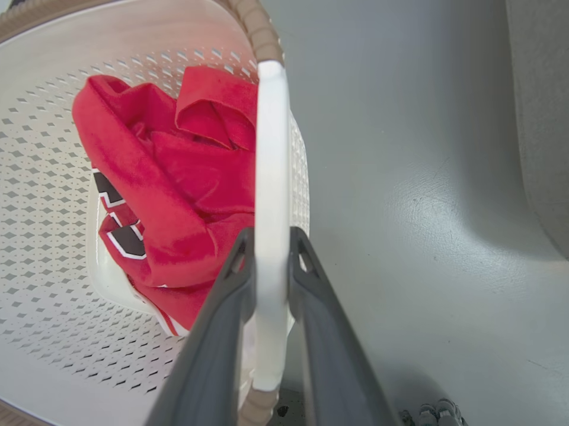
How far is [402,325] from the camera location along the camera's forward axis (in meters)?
0.327

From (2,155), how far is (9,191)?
0.030 m

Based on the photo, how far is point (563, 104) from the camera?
20.4cm

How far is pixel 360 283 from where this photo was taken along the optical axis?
1.103 ft

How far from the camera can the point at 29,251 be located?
23.4 centimetres

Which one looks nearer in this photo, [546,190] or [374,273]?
[546,190]

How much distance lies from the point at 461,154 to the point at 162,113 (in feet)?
0.988

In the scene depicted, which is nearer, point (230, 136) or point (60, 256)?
point (230, 136)

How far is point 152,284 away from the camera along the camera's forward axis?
0.511ft

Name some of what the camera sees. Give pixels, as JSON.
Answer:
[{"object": "sofa-side handle", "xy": [272, 147]}]

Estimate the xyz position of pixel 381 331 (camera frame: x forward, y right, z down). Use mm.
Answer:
(330, 107, 132)

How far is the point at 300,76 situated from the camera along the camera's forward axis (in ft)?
1.148

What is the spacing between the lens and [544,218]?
23.9 cm

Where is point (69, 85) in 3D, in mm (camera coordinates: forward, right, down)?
(197, -158, -95)

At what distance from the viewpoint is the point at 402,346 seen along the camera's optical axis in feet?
1.070

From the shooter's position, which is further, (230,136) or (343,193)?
(343,193)

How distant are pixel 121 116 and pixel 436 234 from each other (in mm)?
314

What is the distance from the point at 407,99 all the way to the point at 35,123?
35.6 centimetres
